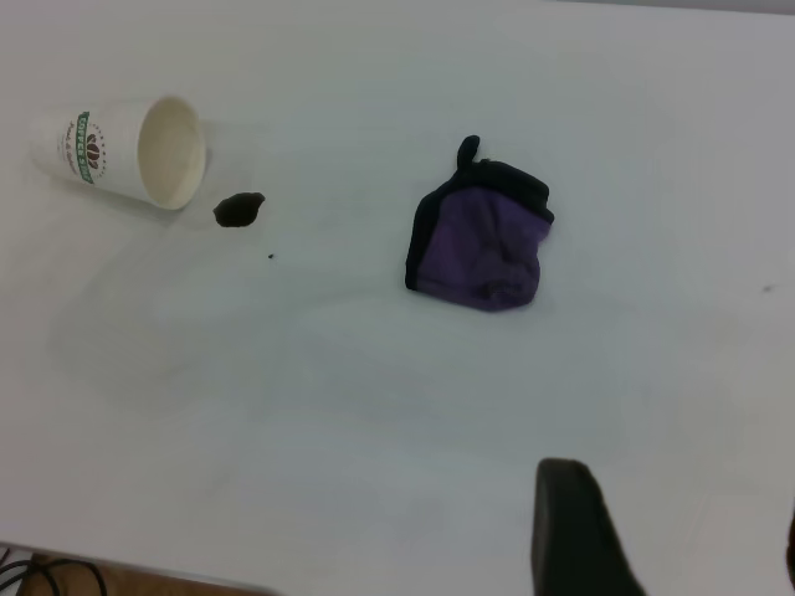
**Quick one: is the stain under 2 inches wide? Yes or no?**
Yes

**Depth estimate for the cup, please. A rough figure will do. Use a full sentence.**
As far as I can tell, the cup is 22 inches from the camera.

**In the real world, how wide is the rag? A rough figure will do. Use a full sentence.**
To grasp the rag, the gripper must open about 4 inches.

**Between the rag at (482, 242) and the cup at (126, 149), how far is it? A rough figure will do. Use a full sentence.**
The distance from the cup to the rag is 11 inches.

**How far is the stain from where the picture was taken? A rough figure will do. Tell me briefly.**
The stain appears at a camera distance of 24 inches.

